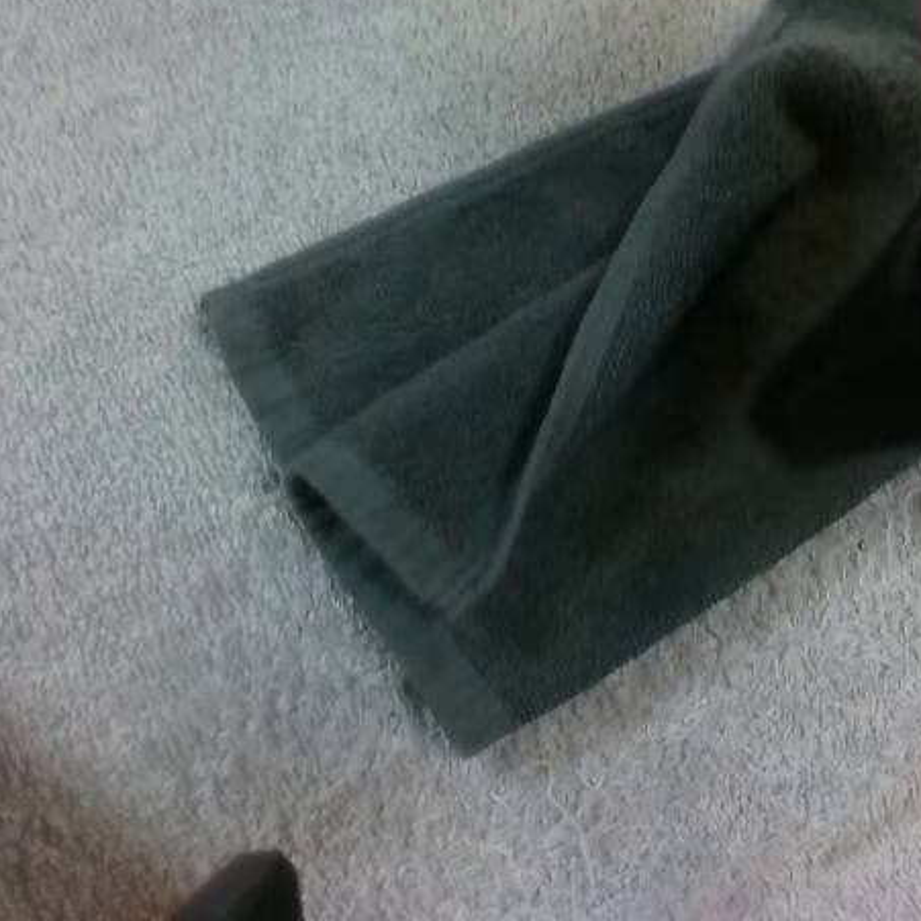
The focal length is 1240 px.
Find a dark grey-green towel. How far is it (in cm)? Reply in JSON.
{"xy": [497, 384], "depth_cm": 32.6}
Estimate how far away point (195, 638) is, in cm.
28.8
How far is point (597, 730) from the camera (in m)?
0.309
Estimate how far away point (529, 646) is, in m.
0.309
